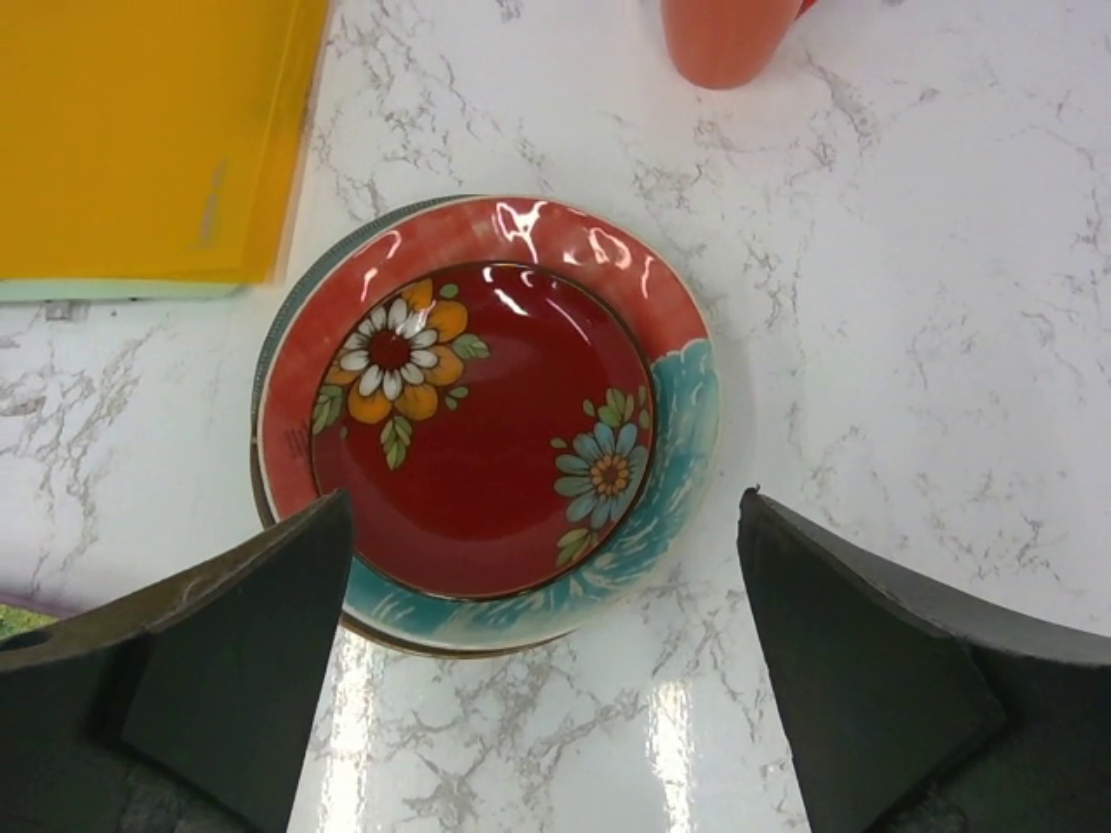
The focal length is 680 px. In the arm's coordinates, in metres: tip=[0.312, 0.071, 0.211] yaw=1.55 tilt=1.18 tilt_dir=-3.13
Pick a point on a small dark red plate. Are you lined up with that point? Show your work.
Small dark red plate: pixel (483, 417)
Going straight down, the gripper lands at: (576, 572)
Error right in the picture: about -0.044 m
Error up in the picture: about 0.074 m
Picture right, in the arm's axes = (cos(yaw), sin(yaw)) = (cos(1.55), sin(1.55)) = (0.021, 1.000)
Picture up, in the arm's axes = (-sin(yaw), cos(yaw)) = (-1.000, 0.021)
Move = error right * picture right + error up * picture up = -0.044 * (0.021, 1.000) + 0.074 * (-1.000, 0.021) = (-0.075, -0.042) m
Goal = tip + move = (0.312, 0.071) + (-0.075, -0.042) = (0.237, 0.029) m
Length of the move = sqrt((-0.075)^2 + (-0.042)^2) = 0.086 m
Lined up (within 0.02 m)? 0.086 >= 0.02, so no
